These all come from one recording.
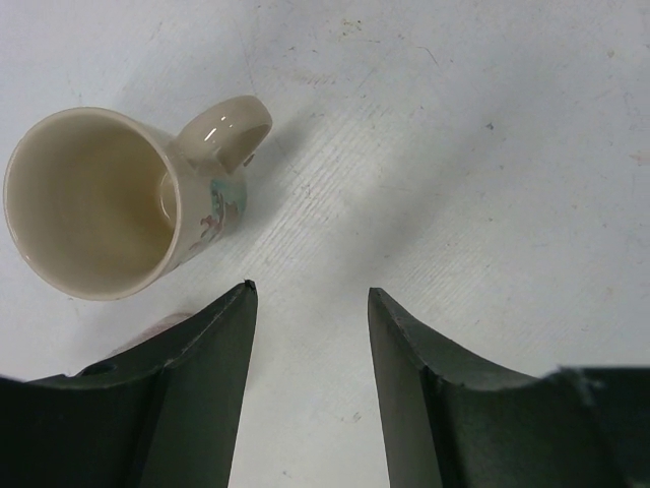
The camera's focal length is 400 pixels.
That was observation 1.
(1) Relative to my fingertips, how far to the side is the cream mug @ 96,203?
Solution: 13.6 centimetres to the left
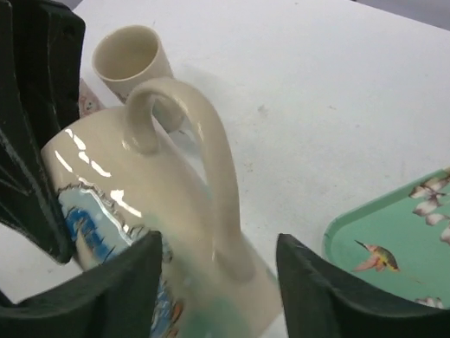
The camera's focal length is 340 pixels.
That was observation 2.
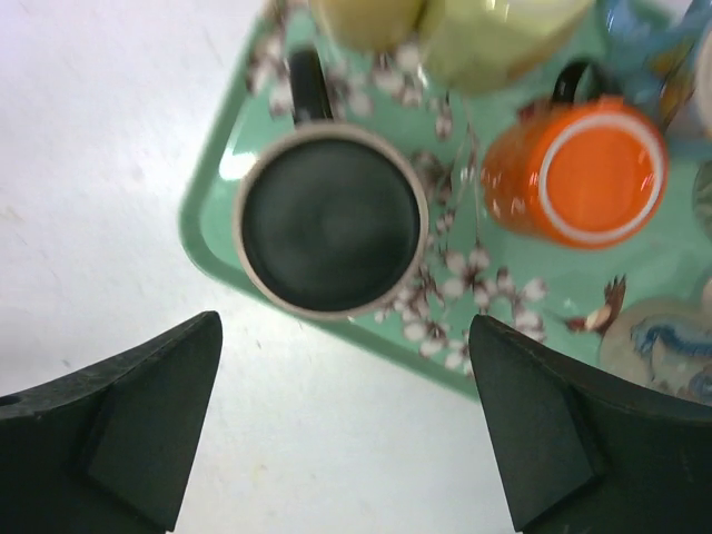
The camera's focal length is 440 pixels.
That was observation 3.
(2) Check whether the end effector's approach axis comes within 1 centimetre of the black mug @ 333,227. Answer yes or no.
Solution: No
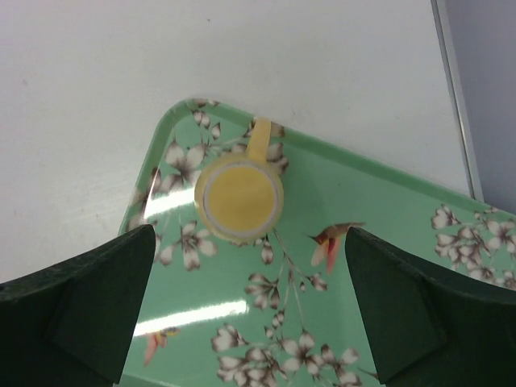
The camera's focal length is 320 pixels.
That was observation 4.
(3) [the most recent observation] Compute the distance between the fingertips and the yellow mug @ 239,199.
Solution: 8.0 centimetres
